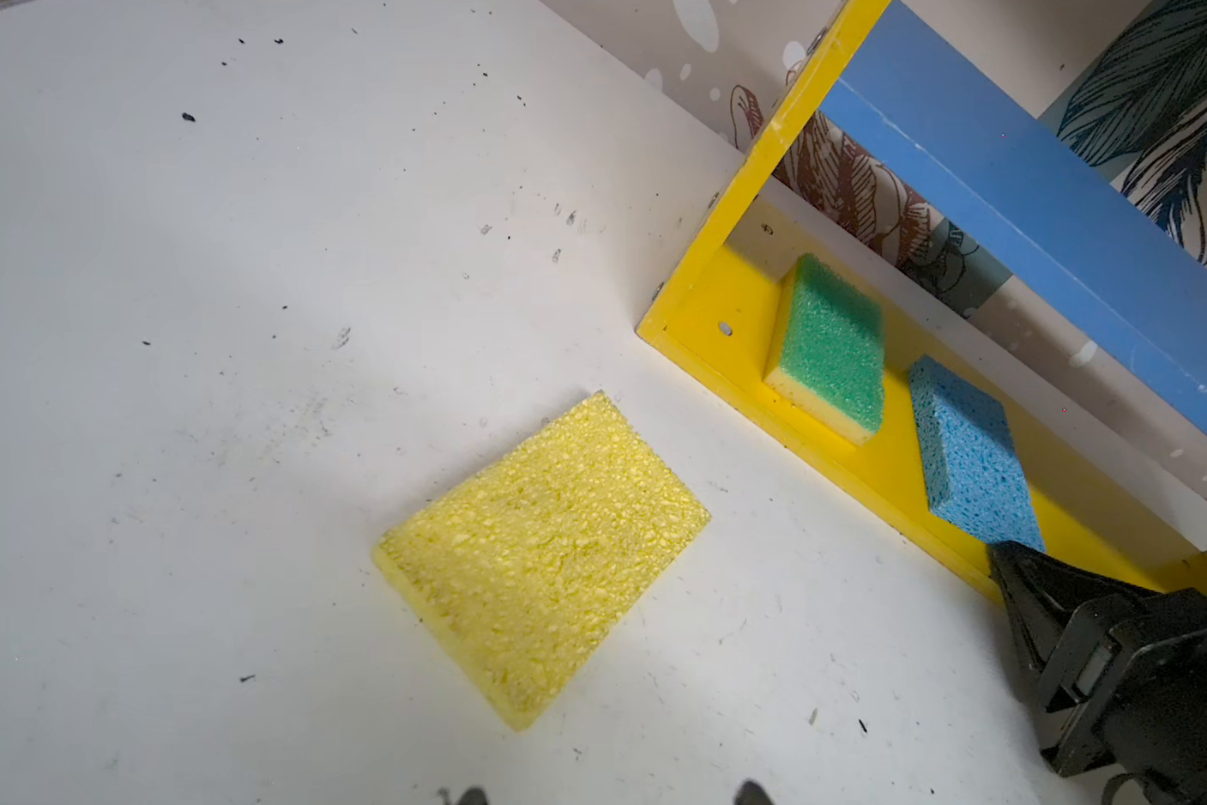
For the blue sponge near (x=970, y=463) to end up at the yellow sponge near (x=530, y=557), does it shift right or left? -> left
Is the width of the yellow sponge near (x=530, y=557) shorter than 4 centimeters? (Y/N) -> N
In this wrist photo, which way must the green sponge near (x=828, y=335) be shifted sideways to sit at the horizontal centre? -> left
